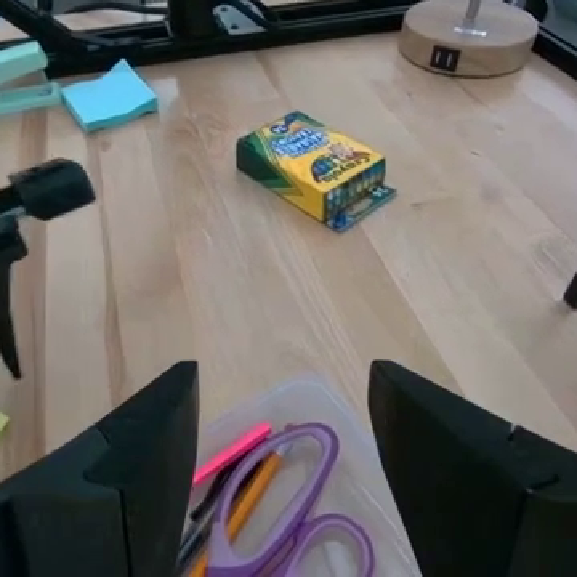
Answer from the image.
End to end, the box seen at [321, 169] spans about 0.12 m.
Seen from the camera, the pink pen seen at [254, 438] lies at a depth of 0.26 m.
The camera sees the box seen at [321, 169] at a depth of 0.39 m.
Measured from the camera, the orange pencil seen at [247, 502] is 0.25 m away.
